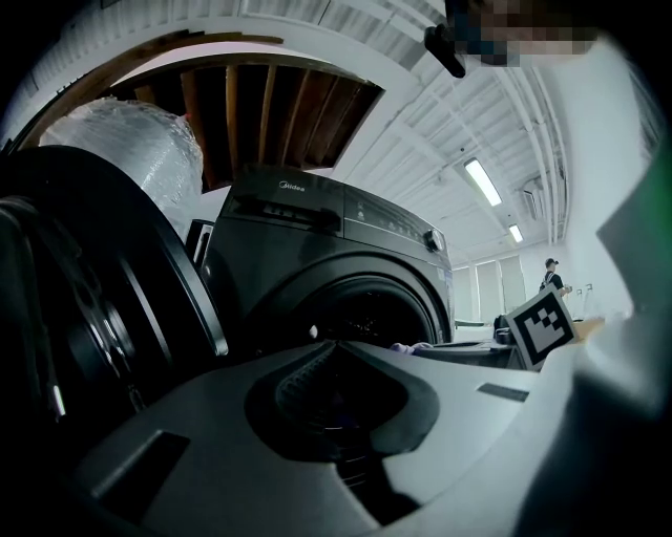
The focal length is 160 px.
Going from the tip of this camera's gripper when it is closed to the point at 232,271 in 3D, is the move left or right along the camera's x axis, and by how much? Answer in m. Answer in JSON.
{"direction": "left", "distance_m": 0.143}

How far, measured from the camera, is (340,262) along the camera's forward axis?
25.8 centimetres

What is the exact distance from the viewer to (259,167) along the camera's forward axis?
25.2 cm

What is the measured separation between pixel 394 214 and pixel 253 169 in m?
0.304

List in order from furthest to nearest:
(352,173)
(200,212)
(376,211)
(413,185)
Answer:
(413,185) → (352,173) → (200,212) → (376,211)

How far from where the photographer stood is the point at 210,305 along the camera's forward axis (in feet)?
0.451

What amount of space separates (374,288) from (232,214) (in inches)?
10.50

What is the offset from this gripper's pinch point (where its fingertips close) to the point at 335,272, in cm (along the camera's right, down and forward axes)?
(-0.4, -4.2, 14.3)

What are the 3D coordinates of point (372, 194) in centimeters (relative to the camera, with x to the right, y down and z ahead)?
(8.7, -15.6, 33.0)

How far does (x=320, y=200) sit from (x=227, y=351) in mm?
263

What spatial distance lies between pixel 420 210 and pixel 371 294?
3.328 meters

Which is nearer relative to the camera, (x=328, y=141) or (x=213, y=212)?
(x=213, y=212)

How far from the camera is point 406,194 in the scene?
100.44 inches

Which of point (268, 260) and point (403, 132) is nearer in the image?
point (268, 260)

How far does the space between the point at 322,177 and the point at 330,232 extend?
123 mm

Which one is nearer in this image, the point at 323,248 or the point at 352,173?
the point at 323,248

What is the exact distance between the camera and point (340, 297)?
24.9 cm

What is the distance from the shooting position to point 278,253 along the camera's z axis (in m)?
0.222

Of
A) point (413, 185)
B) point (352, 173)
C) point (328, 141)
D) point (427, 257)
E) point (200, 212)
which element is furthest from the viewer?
point (413, 185)

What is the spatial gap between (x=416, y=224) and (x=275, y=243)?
1.106 ft

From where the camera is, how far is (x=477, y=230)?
10.218ft

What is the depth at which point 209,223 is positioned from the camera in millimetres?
895

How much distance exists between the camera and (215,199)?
138.0 cm

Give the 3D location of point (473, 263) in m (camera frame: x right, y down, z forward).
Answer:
(5.153, -0.043, 4.750)

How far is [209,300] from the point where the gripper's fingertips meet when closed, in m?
0.140

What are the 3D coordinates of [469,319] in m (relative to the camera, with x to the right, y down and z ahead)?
(4.683, 1.871, 4.301)

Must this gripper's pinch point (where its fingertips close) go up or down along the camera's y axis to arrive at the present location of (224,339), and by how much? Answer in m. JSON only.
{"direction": "down", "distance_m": 0.026}
